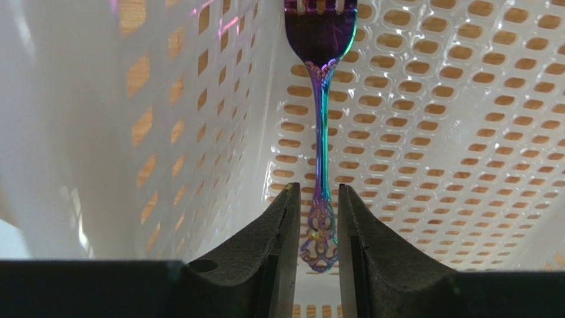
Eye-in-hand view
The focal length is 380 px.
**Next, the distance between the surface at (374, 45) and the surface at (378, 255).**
100 mm.

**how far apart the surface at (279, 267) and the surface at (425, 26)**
114 mm.

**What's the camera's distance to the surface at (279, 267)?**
83 mm.

